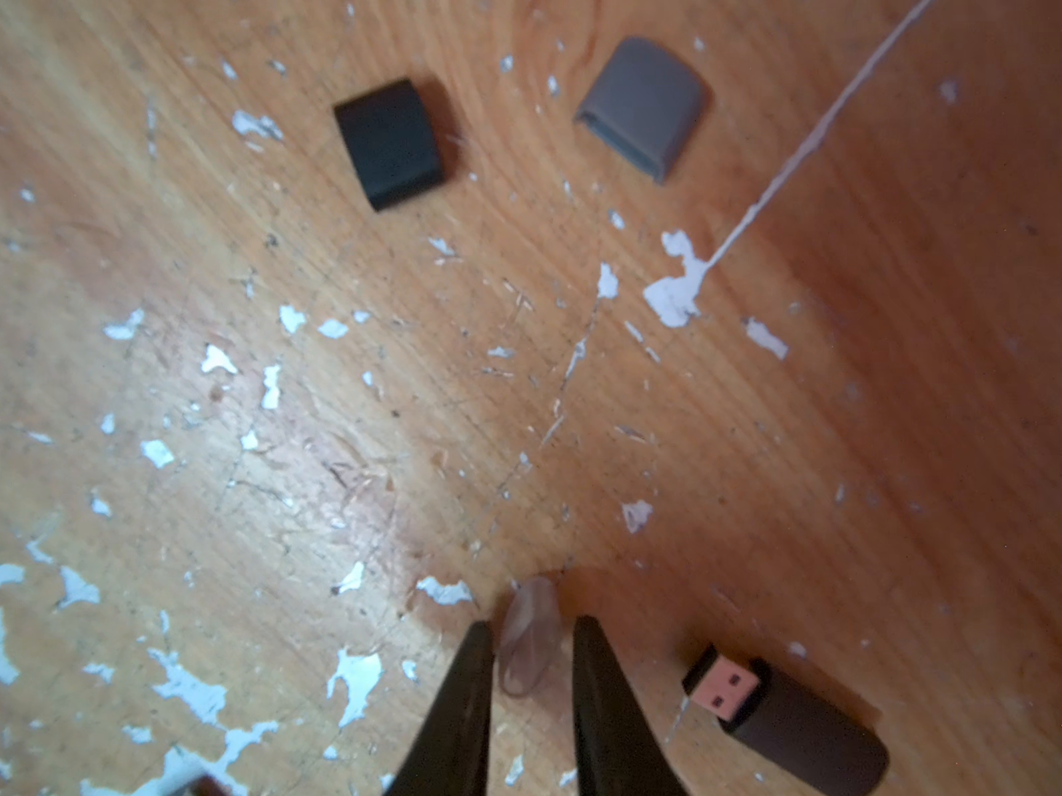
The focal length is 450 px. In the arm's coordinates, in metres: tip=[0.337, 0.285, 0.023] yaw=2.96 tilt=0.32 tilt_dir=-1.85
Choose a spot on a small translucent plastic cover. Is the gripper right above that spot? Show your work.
Small translucent plastic cover: pixel (530, 651)
Where the gripper would land: (538, 641)
Gap right in the image ≈ -0.002 m
Gap up in the image ≈ -0.001 m
Image right, in the arm's axes = (cos(yaw), sin(yaw)) = (cos(2.96), sin(2.96)) = (-0.984, 0.181)
Image up, in the arm's axes = (-sin(yaw), cos(yaw)) = (-0.181, -0.984)
Move = gap right * image right + gap up * image up = -0.002 * (-0.984, 0.181) + (-0.001) * (-0.181, -0.984) = (0.002, 0.001) m
Goal = tip + move = (0.337, 0.285) + (0.002, 0.001) = (0.339, 0.286) m
Distance to move = sqrt(0.002^2 + 0.001^2) = 0.002 m
Lined up (within 0.02 m)? 0.002 < 0.02, so yes
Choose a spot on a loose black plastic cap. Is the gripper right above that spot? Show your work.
Loose black plastic cap: pixel (390, 141)
Where the gripper would land: (538, 641)
Gap right in the image ≈ -0.027 m
Gap up in the image ≈ 0.093 m
Image right, in the arm's axes = (cos(yaw), sin(yaw)) = (cos(2.96), sin(2.96)) = (-0.984, 0.181)
Image up, in the arm's axes = (-sin(yaw), cos(yaw)) = (-0.181, -0.984)
Move = gap right * image right + gap up * image up = -0.027 * (-0.984, 0.181) + 0.093 * (-0.181, -0.984) = (0.010, -0.096) m
Goal = tip + move = (0.337, 0.285) + (0.010, -0.096) = (0.347, 0.189) m
Distance to move = sqrt(0.010^2 + (-0.096)^2) = 0.097 m
Lined up (within 0.02 m)? 0.097 >= 0.02, so no
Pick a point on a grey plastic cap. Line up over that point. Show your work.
Grey plastic cap: pixel (643, 104)
Where the gripper would land: (538, 641)
Gap right in the image ≈ 0.017 m
Gap up in the image ≈ 0.100 m
Image right, in the arm's axes = (cos(yaw), sin(yaw)) = (cos(2.96), sin(2.96)) = (-0.984, 0.181)
Image up, in the arm's axes = (-sin(yaw), cos(yaw)) = (-0.181, -0.984)
Move = gap right * image right + gap up * image up = 0.017 * (-0.984, 0.181) + 0.100 * (-0.181, -0.984) = (-0.035, -0.095) m
Goal = tip + move = (0.337, 0.285) + (-0.035, -0.095) = (0.302, 0.190) m
Distance to move = sqrt((-0.035)^2 + (-0.095)^2) = 0.101 m
Lined up before moving (within 0.02 m)? 0.101 >= 0.02, so no
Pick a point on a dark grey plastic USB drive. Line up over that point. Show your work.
Dark grey plastic USB drive: pixel (803, 734)
Where the gripper would land: (538, 641)
Gap right in the image ≈ 0.060 m
Gap up in the image ≈ -0.021 m
Image right, in the arm's axes = (cos(yaw), sin(yaw)) = (cos(2.96), sin(2.96)) = (-0.984, 0.181)
Image up, in the arm's axes = (-sin(yaw), cos(yaw)) = (-0.181, -0.984)
Move = gap right * image right + gap up * image up = 0.060 * (-0.984, 0.181) + (-0.021) * (-0.181, -0.984) = (-0.055, 0.032) m
Goal = tip + move = (0.337, 0.285) + (-0.055, 0.032) = (0.282, 0.317) m
Distance to move = sqrt((-0.055)^2 + 0.032^2) = 0.064 m
Lined up before moving (within 0.02 m)? 0.064 >= 0.02, so no
